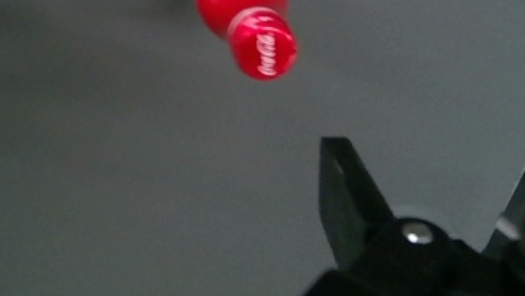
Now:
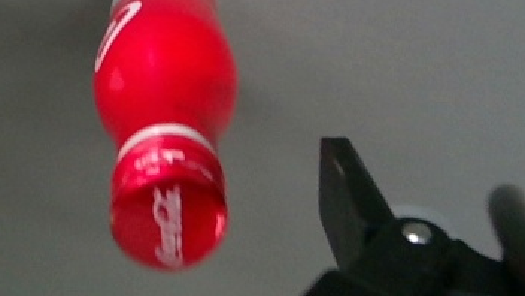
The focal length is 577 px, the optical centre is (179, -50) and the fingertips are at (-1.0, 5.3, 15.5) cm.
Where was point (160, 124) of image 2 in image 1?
[250, 9]
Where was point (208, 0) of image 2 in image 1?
out of view
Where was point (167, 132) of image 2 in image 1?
[257, 11]
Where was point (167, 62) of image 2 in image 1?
out of view
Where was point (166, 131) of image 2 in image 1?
[256, 11]
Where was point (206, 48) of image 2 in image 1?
out of view
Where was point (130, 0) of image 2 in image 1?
out of view
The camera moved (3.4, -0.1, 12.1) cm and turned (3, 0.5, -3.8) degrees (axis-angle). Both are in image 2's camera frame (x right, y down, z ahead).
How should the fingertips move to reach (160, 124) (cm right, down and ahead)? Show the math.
Same point in image 1: (250, 9)
Lens distortion: small
Corrected for the turn = (250, 9) rotated by (-3, -0.5, 3.8) degrees = (240, 44)
Parallax in x = 240 - 160 = 80 px
Pixels from centre = 240 - 179 = 61 px
Depth = (focal length · move right - pixels from centre · move ahead) / parallax = (577 · 3.4 - 61 · 12.1) / 80 = (1961.8 - 738.1) / 80 = 1223.7 / 80 = 15.3 cm
Right of the camera = (x - centre x) · depth / focal length = (160 - 179) · 15.3 / 577 = -0.5 cm
Down from the camera = (y - centre y) · depth / focal length = (124 - (-50)) · 15.3 / 577 = 4.6 cm
From the fingertips = (right, down, depth) - fingertips = (-0.5, 4.6, 15.3) - (-1.0, 5.3, 15.5) = (0.5, -0.7, -0.2) cm
Would the fingertips close on that exact spot? yes
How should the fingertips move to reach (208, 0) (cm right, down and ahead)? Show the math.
Same point in image 1: out of view, so can't triangulate
Depth by eye ≈ 25.4 cm
Right of the camera = (x - centre x) · depth / focal length = (208 - 179) · 25.4 / 577 = 1.3 cm
Down from the camera = (y - centre y) · depth / focal length = (0 - (-50)) · 25.4 / 577 = 2.2 cm
From the fingertips = (right, down, depth) - fingertips = (1.3, 2.2, 25.4) - (-1.0, 5.3, 15.5) = (2.3, -3.1, 9.9) cm
Would the fingertips close on that exact spot? no
